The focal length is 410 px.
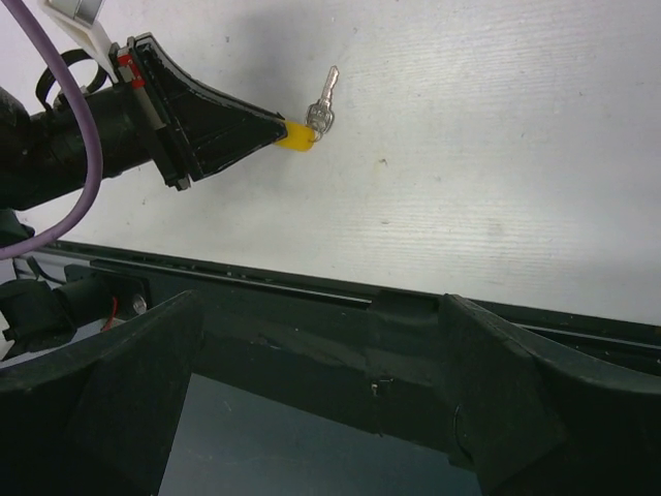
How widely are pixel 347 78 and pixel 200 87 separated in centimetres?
11.3

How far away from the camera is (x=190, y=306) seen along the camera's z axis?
0.434ft

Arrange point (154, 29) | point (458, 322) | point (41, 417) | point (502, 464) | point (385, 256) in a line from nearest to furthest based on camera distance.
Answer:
point (41, 417), point (502, 464), point (458, 322), point (385, 256), point (154, 29)

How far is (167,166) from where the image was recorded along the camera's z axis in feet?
0.946

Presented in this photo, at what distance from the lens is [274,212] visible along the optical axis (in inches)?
15.54

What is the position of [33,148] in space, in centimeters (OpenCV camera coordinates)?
(-18.5, -6.2, 25.2)

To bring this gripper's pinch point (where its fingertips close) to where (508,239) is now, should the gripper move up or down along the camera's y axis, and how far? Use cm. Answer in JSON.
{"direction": "up", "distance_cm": 2.4}

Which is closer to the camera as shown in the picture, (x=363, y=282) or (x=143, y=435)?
(x=143, y=435)

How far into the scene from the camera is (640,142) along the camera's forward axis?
238 millimetres

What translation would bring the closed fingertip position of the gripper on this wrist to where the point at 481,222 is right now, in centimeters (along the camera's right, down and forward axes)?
(11.5, -3.6, 14.8)

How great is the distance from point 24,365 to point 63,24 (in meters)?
0.237

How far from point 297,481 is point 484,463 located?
0.445m

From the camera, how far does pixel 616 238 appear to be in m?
0.257

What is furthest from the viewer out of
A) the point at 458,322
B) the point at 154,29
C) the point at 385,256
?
the point at 154,29

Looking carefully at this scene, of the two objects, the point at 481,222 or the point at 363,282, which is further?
the point at 363,282

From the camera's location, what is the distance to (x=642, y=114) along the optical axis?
0.768 feet

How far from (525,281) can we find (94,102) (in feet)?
1.058

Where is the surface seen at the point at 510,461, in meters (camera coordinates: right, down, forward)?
(0.042, 0.049, 0.092)

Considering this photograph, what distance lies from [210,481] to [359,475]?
0.907 feet

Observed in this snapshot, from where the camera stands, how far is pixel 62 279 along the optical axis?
65.6cm

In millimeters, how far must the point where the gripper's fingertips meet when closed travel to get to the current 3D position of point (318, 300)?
250

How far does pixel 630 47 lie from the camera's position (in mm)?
229

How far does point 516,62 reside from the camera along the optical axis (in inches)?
10.22

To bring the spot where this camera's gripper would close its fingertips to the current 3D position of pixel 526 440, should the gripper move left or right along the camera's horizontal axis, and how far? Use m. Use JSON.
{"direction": "right", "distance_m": 0.045}

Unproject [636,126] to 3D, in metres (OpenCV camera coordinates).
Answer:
(0.182, -0.071, 0.237)

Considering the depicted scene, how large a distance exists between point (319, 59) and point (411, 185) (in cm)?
12.7
